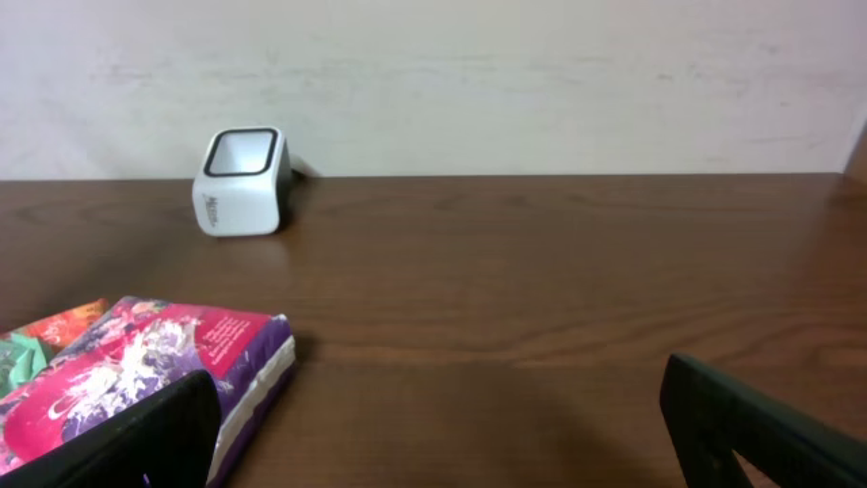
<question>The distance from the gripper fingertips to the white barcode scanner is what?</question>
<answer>42.2 centimetres</answer>
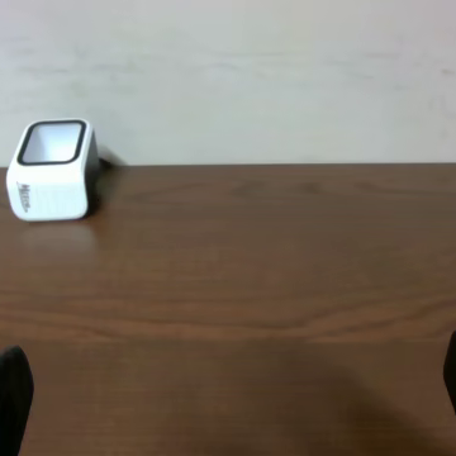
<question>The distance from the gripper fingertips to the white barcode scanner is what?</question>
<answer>42.2 centimetres</answer>
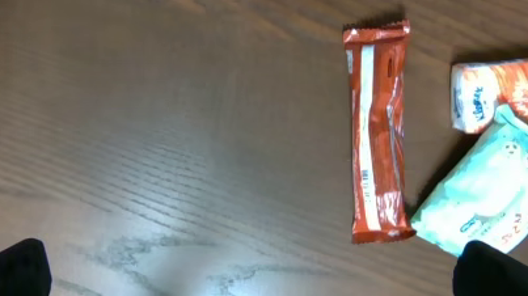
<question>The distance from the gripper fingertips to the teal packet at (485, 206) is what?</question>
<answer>29.7 centimetres</answer>
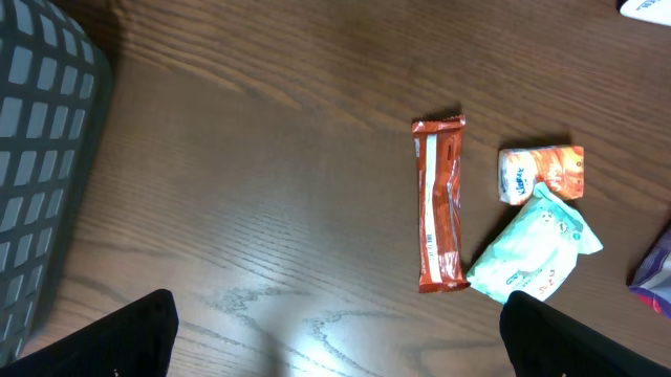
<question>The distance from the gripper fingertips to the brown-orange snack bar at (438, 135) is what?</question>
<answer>27.5 centimetres</answer>
